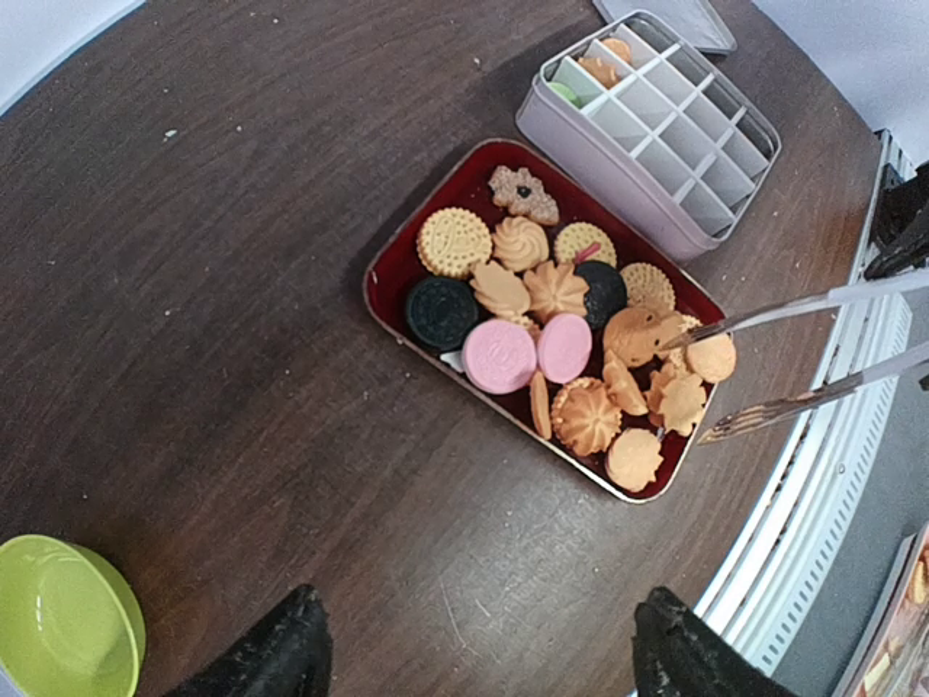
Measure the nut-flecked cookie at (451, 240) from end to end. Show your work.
Actual size: about 4.2 cm
Endpoints: (431, 215), (471, 265)
Size in pixels = sqrt((471 - 431)^2 + (265 - 215)^2) = 64 px
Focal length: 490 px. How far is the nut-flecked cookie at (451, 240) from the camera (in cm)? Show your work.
Distance from the camera = focal length * actual size / size in pixels = 490 * 4.2 / 64 = 32.2 cm
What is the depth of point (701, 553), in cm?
32.1
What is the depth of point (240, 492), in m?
0.259
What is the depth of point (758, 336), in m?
0.370
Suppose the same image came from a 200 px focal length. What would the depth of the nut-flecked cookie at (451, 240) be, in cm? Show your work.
Distance from the camera = focal length * actual size / size in pixels = 200 * 4.2 / 64 = 13.1 cm
